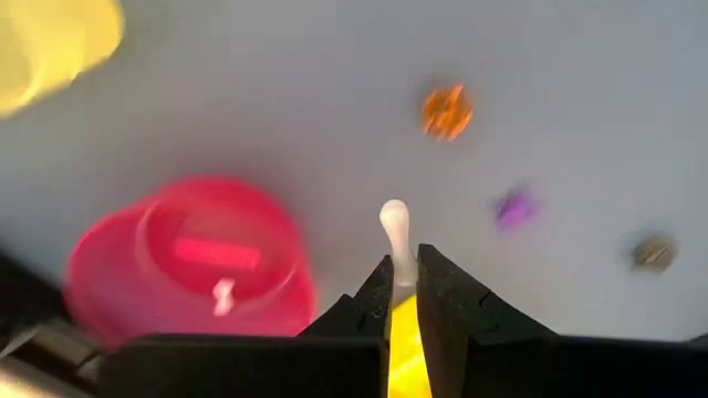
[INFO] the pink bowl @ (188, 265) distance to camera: 22.0 cm
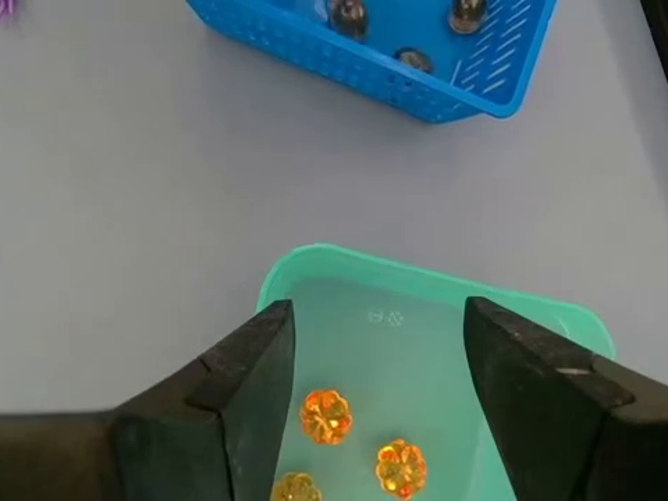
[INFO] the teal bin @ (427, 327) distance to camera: 21.6 cm
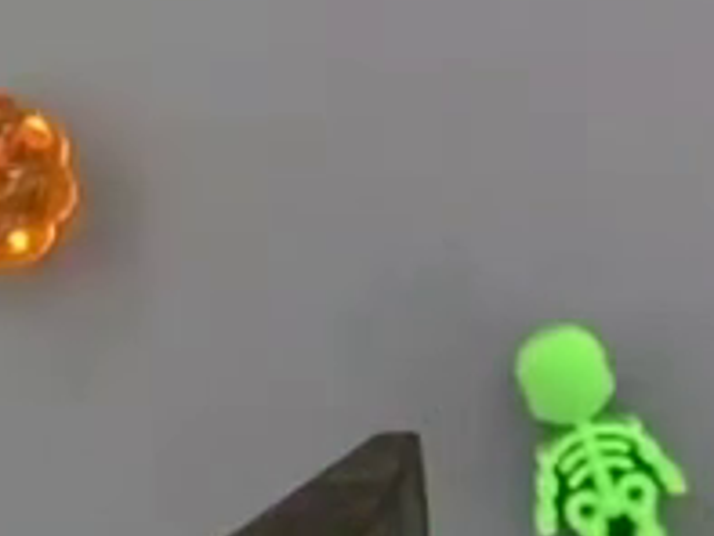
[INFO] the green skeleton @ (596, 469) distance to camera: 13.8 cm
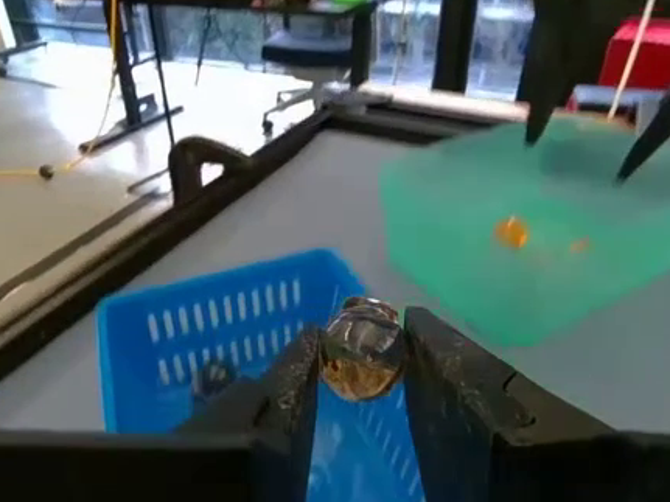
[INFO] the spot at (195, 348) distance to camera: 23.9 cm
